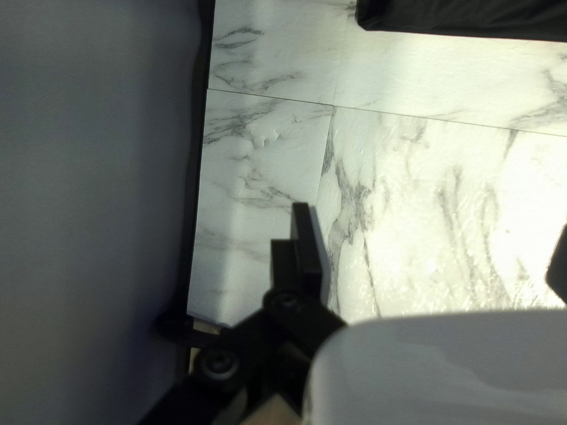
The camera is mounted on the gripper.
How far is pixel (277, 288) located from pixel (52, 148), in metres?
Answer:
0.327 m.
Please tell me whether pixel (349, 259) or pixel (88, 196) is farther from the camera.
Answer:
Pixel (349, 259).
Which is nearer to us in this shot, pixel (52, 148) or pixel (307, 28)?
Answer:
Pixel (52, 148).
Which is nearest the camera out of pixel (546, 228) and pixel (296, 294)?
Answer:
Pixel (296, 294).
Depth reading at pixel (277, 288), in metres?
Answer:
0.107 m.
